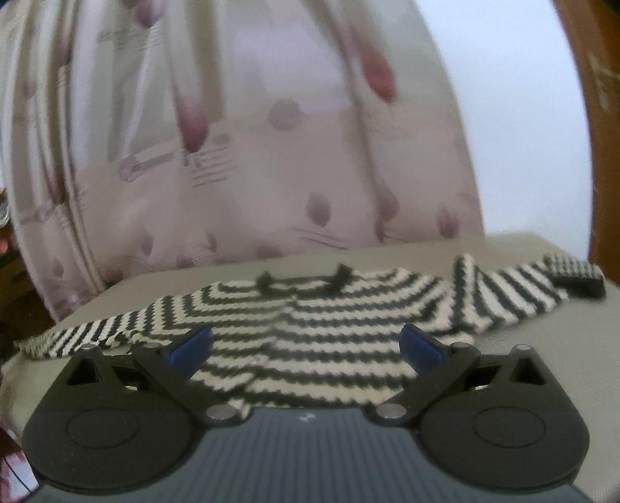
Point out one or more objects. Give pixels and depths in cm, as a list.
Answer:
- beige cushion (543, 348): 23.6 cm

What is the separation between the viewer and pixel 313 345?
1.130ft

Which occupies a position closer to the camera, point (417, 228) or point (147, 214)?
point (417, 228)

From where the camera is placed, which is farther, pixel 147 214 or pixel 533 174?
pixel 147 214

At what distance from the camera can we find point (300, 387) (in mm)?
277

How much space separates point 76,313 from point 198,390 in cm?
80.0

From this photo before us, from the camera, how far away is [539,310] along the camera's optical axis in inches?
11.52

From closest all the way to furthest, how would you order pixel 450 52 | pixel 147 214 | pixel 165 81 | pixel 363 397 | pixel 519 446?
pixel 519 446, pixel 363 397, pixel 450 52, pixel 165 81, pixel 147 214

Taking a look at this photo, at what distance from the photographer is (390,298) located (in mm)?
410

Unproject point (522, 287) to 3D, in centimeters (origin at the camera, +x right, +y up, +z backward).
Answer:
(32.7, -4.0, -35.2)

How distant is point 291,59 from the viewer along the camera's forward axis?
523 millimetres

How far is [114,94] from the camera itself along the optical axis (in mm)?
586

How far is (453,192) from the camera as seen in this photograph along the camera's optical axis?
1.910ft

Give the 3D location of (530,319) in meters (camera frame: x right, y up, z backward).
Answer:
(0.286, -0.076, -0.288)

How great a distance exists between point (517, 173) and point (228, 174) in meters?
0.691

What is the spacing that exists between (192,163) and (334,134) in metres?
0.323

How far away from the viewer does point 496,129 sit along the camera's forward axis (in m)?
0.516

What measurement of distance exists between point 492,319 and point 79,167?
1012mm
